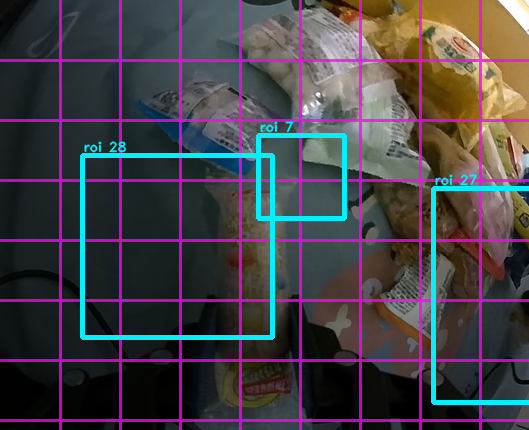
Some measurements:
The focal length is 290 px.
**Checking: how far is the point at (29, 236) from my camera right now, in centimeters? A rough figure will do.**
12

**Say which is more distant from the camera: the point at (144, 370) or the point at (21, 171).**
point at (21, 171)

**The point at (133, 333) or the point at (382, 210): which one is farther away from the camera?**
point at (382, 210)

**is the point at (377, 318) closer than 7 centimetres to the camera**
No.

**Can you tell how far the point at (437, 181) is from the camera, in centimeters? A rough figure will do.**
17

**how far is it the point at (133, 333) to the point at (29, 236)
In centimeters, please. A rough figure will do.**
8

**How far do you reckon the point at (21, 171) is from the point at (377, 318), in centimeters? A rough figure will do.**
24

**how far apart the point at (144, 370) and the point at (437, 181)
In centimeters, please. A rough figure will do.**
19

